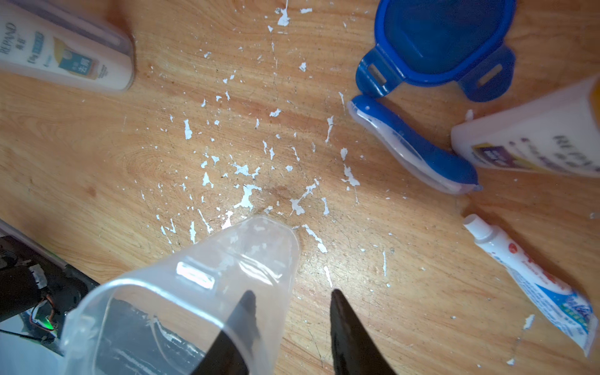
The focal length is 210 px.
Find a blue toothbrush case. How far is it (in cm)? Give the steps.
Location: (412, 149)
Edge pixels: (347, 106), (473, 190)
Span in the image = √((473 − 347)² + (190 − 106)²) = 151 px
Physical span ≈ 10.8 cm
Distance = focal length × physical span ÷ span in the image = 210 × 10.8 ÷ 151 = 15.0 cm
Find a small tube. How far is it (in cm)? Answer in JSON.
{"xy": [533, 279], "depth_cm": 13.8}
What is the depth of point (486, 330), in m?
0.163
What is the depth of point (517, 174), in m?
0.150
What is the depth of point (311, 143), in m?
0.190
